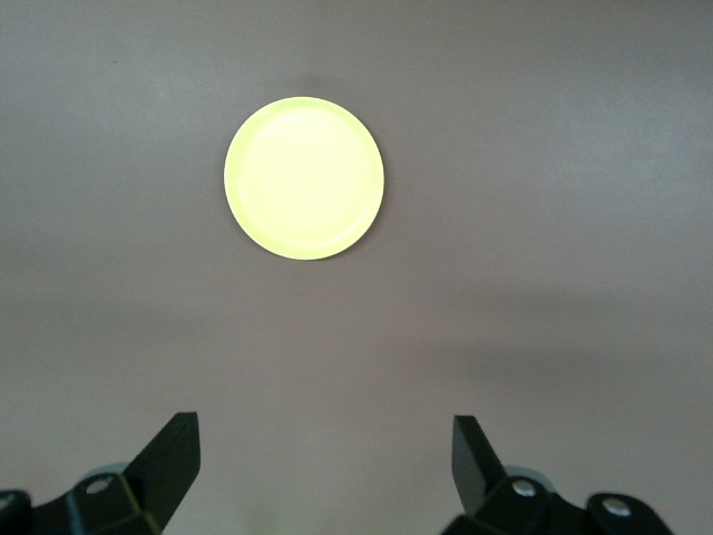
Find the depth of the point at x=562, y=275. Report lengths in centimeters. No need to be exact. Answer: 53 cm.
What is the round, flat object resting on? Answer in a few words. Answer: A plain grey surface
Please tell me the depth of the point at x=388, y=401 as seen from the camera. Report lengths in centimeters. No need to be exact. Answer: 57 cm.
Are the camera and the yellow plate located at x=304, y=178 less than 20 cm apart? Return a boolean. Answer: False
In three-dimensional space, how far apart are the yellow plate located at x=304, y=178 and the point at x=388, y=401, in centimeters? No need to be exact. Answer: 31 cm.
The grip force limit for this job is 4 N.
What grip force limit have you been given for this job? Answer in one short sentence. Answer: The grip force limit is 4 N.
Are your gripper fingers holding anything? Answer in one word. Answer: No
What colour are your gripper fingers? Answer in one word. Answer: Black
